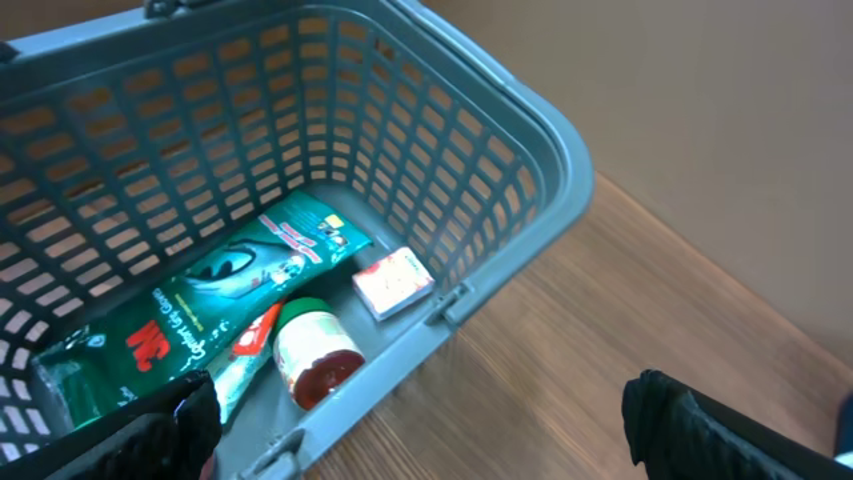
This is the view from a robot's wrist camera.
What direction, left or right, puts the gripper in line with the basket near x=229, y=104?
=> left
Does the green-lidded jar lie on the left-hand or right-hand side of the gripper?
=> left
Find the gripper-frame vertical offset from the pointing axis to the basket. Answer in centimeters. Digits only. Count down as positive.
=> -1.4
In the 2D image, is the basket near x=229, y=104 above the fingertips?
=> yes
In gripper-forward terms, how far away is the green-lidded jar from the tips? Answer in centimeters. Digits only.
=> 19.5
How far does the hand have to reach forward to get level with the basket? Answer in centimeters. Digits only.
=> 31.5
